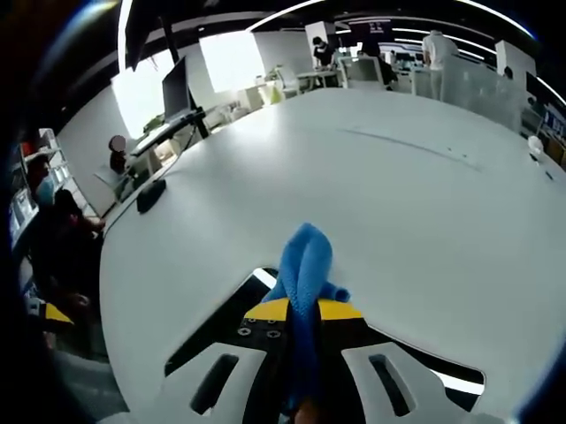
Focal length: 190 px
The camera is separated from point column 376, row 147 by 11 in.
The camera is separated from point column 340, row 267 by 6 in.
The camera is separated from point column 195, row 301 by 6 in.
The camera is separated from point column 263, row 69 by 151 in.
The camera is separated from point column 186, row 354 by 4 in.
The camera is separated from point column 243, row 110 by 157 in.
